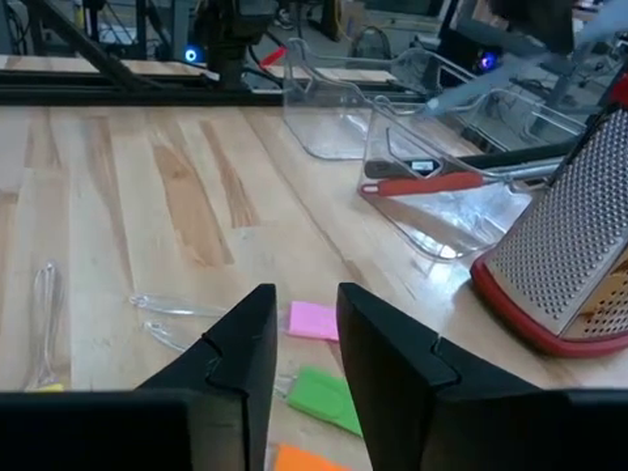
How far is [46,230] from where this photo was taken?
351 millimetres

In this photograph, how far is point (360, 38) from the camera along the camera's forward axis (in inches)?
140.99

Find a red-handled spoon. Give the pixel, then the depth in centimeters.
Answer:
(428,183), 49.0 centimeters

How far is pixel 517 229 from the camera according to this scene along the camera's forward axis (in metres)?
0.377

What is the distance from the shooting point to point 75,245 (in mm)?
346

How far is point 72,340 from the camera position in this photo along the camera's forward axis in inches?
10.96

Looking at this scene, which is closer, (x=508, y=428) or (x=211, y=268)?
(x=508, y=428)

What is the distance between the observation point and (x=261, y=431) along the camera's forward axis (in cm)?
7.7

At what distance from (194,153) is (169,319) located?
0.255 meters

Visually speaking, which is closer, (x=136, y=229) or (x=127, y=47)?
(x=136, y=229)

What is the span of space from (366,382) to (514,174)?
1.478ft

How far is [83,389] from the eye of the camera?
10.40 inches

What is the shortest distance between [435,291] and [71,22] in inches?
19.63

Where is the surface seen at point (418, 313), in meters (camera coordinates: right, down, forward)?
(0.089, 0.067, 0.376)

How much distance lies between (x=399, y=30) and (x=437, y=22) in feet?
1.136

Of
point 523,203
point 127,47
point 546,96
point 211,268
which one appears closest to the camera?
point 211,268

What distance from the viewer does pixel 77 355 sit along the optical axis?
271 millimetres

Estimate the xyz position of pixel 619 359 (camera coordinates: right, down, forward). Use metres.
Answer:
(0.261, 0.106, 0.387)
